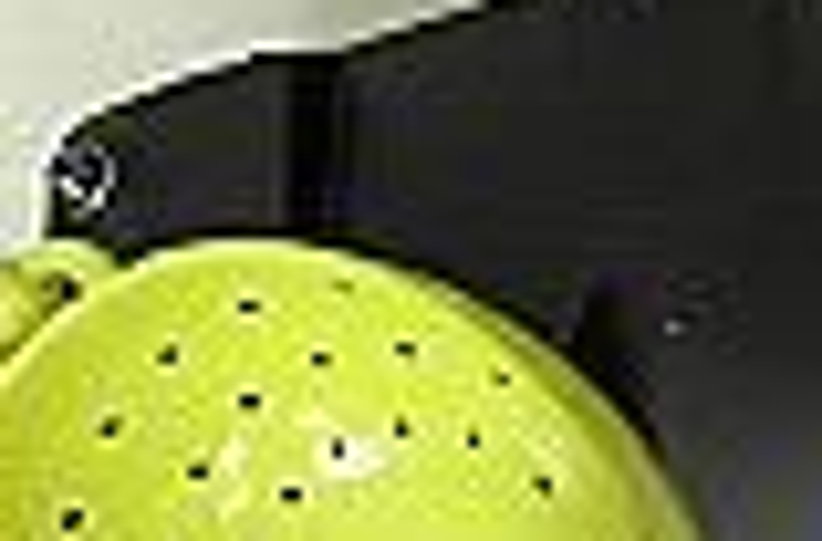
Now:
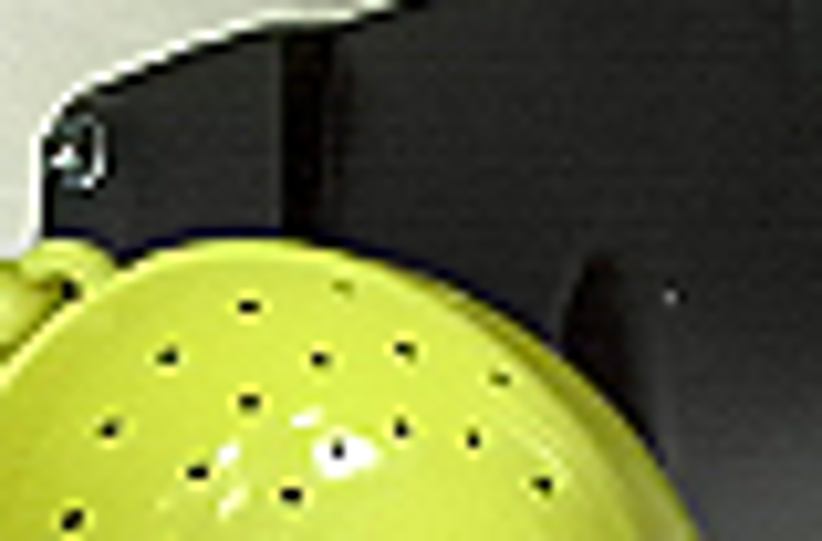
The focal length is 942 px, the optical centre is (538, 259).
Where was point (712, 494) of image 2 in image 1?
[715, 519]
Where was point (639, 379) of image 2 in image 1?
[643, 399]
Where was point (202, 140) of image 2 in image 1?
[211, 152]
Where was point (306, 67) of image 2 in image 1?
[313, 89]
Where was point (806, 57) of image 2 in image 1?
[812, 86]
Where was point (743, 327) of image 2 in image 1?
[747, 355]
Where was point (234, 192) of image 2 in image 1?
[242, 206]
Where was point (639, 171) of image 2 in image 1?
[645, 197]
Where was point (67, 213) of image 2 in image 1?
[76, 222]
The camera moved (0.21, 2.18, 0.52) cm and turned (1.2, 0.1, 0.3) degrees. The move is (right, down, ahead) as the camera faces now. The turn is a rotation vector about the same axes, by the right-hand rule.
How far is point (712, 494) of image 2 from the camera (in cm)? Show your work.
Match in image 1: (715, 519)
Lens distortion: small
With the camera's turn undone = (715, 519) rotated by (-1.2, -0.1, -0.3) degrees = (716, 539)
Shift in y = 539 - 494 = 45 px
Pixels from centre = 539 - 259 = 280 px
Depth = (focal length * move down - pixels from centre * move ahead) / shift = (942 * 2.18 - 280 * 0.52) / 45 = (2053.56 - 145.6) / 45 = 1907.96 / 45 = 42.4 cm
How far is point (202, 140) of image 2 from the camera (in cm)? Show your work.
Match in image 1: (211, 152)
Lens distortion: small
With the camera's turn undone = (211, 152) rotated by (-1.2, -0.1, -0.3) degrees = (209, 174)
Shift in y = 174 - 140 = 34 px
Pixels from centre = 174 - 259 = -85 px
Depth = (focal length * move down - pixels from centre * move ahead) / shift = (942 * 2.18 - (-85) * 0.52) / 34 = (2053.56 - (-44.2)) / 34 = 2097.76 / 34 = 61.7 cm
